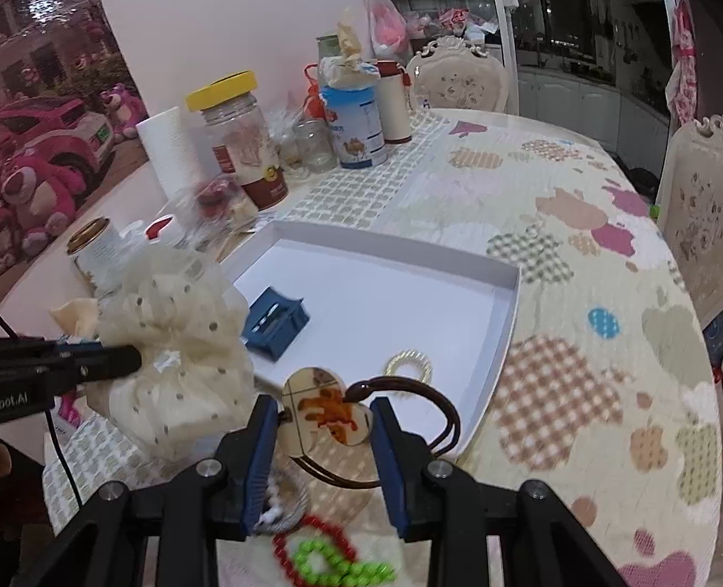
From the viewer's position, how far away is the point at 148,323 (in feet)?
0.498

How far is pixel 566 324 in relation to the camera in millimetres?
290

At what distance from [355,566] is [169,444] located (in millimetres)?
143

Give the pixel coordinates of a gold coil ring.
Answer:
[408,365]

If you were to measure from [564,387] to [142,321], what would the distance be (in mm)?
322

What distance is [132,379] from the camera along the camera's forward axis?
0.150 metres

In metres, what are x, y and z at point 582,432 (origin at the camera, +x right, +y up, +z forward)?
(0.188, -0.107, 0.211)

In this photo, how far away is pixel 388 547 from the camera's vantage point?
179 millimetres

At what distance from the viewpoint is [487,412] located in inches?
9.60

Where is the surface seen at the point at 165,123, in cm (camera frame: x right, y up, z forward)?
(-30.7, 28.9, 42.0)

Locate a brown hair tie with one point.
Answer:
(328, 410)

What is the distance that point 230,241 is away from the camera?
0.497 m

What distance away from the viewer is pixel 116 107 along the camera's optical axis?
374mm

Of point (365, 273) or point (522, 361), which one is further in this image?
point (365, 273)

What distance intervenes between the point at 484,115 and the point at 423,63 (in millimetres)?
652

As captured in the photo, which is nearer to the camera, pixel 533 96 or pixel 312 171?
pixel 312 171

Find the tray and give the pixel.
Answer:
[506, 323]

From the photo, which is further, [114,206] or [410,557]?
[114,206]

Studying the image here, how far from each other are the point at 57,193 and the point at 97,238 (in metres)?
0.117

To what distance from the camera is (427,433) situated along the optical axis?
23.8 centimetres
